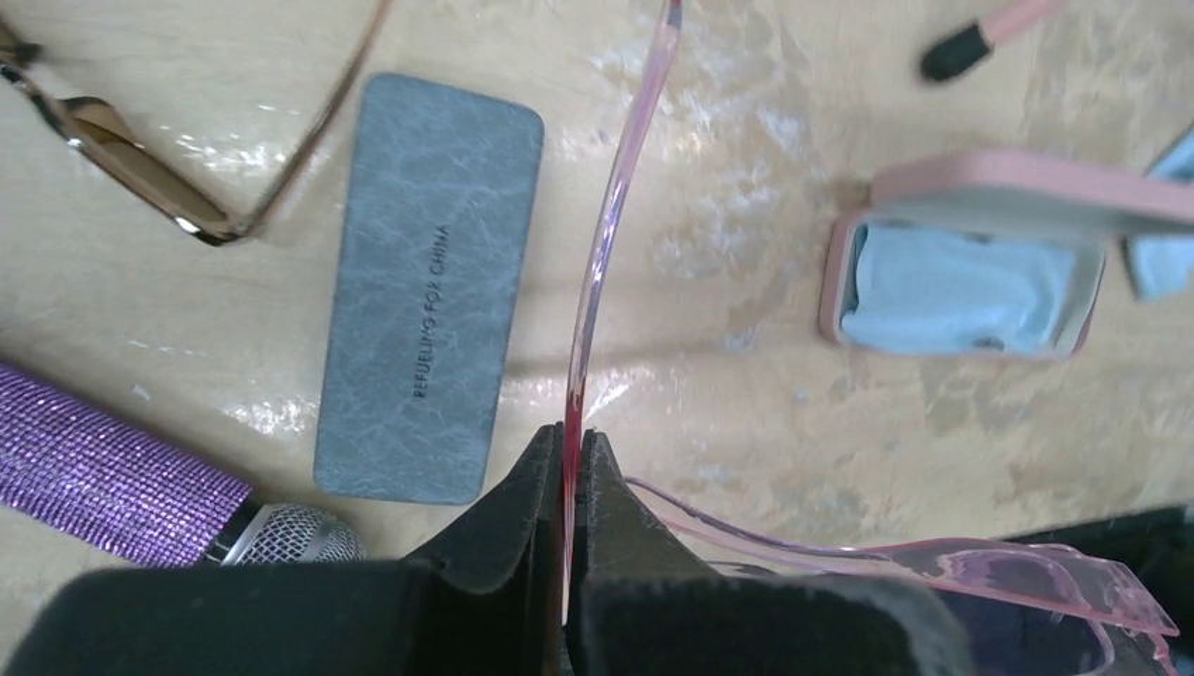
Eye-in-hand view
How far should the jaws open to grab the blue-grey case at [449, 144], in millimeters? Best guess: 64 mm.
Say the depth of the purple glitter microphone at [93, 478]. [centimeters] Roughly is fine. Close to 21 cm.
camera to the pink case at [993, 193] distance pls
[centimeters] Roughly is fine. Estimated at 23 cm.
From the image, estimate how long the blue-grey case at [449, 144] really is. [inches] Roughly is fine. About 6 in.
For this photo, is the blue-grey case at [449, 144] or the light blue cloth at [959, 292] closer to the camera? The blue-grey case.
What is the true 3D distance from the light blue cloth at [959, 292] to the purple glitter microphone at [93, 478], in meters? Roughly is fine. My estimate is 0.39 m.
